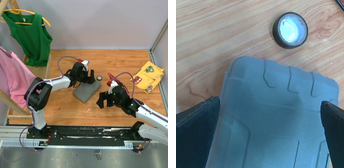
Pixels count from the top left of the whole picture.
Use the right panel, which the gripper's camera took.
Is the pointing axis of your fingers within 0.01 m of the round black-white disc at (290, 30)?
No.
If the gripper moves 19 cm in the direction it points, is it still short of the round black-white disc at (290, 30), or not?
No.
